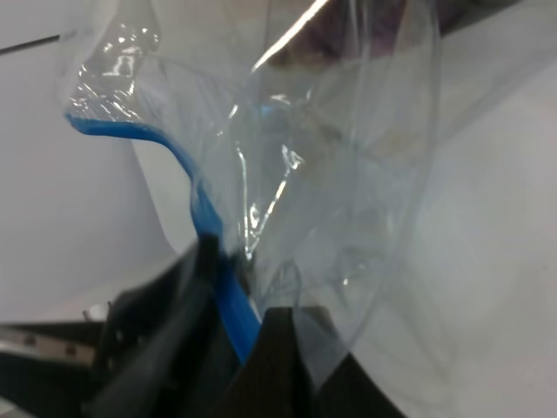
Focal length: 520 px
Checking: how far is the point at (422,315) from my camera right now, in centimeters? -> 25
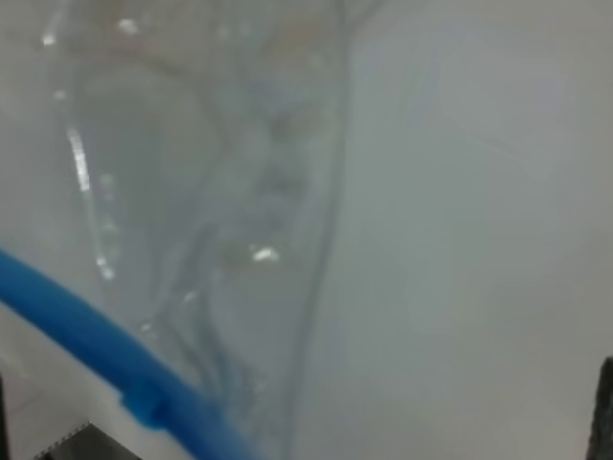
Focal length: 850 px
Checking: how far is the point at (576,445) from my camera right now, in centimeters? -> 12
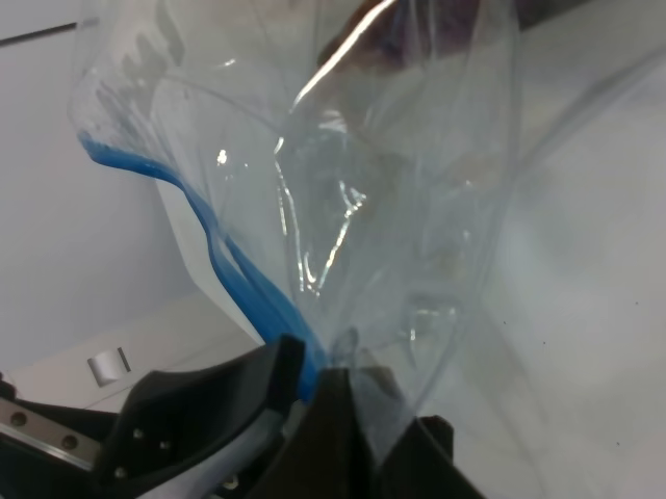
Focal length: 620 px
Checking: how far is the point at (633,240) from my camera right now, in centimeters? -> 18
